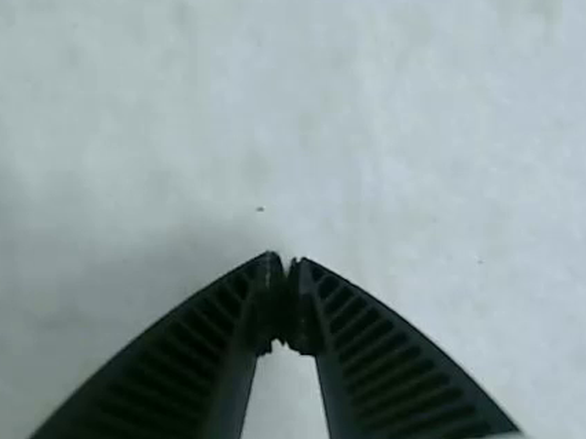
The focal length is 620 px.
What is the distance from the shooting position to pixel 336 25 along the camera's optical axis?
13.3 centimetres

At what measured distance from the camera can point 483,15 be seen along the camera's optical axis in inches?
5.43

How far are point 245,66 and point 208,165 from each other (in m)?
0.022

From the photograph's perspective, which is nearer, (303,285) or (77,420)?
(77,420)

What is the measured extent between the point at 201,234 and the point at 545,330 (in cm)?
8.0

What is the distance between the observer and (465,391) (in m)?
0.091

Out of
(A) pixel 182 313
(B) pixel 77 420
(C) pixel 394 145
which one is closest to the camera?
(B) pixel 77 420

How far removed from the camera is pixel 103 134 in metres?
0.127

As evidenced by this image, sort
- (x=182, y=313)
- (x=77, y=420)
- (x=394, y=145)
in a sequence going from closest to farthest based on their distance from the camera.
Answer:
(x=77, y=420) → (x=182, y=313) → (x=394, y=145)

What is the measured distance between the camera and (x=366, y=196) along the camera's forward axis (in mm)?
135

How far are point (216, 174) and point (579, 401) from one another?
9.7cm

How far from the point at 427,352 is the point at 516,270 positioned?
53mm

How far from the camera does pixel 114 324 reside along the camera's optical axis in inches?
5.05

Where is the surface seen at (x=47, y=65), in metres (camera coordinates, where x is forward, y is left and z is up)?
(0.125, 0.049, 0.031)

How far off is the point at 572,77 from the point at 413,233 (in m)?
0.052

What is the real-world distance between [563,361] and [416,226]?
4.7 centimetres

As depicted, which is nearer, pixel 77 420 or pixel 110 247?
pixel 77 420

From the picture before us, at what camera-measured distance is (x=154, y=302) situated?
12.9cm

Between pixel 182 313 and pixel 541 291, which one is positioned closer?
pixel 182 313

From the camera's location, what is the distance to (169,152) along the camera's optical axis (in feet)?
0.422

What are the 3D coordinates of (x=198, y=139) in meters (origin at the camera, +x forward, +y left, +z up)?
(0.130, 0.020, 0.017)

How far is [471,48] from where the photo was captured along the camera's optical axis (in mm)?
138

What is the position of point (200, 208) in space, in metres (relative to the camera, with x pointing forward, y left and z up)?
(0.130, 0.019, 0.002)
